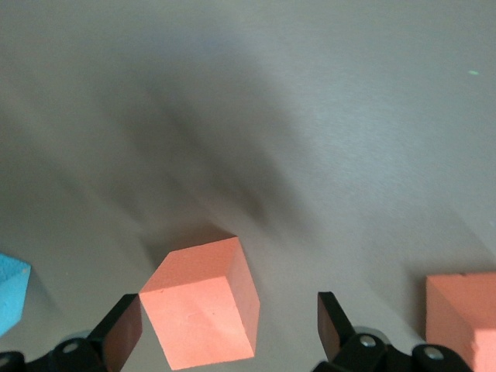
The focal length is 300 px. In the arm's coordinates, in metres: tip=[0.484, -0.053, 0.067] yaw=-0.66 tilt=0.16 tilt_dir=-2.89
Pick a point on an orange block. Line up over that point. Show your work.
Orange block: at (200, 301)
Going straight down, the gripper lands at: (237, 267)
Error right in the picture ≈ -0.020 m
Error up in the picture ≈ -0.015 m
Picture right, in the arm's axes = (cos(yaw), sin(yaw)) = (cos(-0.66), sin(-0.66)) = (0.790, -0.613)
Picture up, in the arm's axes = (-sin(yaw), cos(yaw)) = (0.613, 0.790)
Move = error right · picture right + error up · picture up = -0.020 · (0.790, -0.613) + (-0.015) · (0.613, 0.790) = (-0.025, 0.000) m
New position = tip + move = (0.484, -0.053) + (-0.025, 0.000) = (0.459, -0.053) m
Length of the move = √((-0.025)² + 0.000²) = 0.025 m
Lined up before the move (within 0.02 m)? 0.025 ≥ 0.02, so no
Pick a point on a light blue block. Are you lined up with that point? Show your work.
Light blue block: at (14, 270)
Going straight down, the gripper lands at: (237, 267)
Error right in the picture ≈ -0.194 m
Error up in the picture ≈ -0.029 m
Picture right, in the arm's axes = (cos(yaw), sin(yaw)) = (cos(-0.66), sin(-0.66)) = (0.790, -0.613)
Picture up, in the arm's axes = (-sin(yaw), cos(yaw)) = (0.613, 0.790)
Move = error right · picture right + error up · picture up = -0.194 · (0.790, -0.613) + (-0.029) · (0.613, 0.790) = (-0.171, 0.096) m
New position = tip + move = (0.484, -0.053) + (-0.171, 0.096) = (0.313, 0.043) m
Length of the move = √((-0.171)² + 0.096²) = 0.196 m
Lined up (within 0.02 m)? 0.196 ≥ 0.02, so no
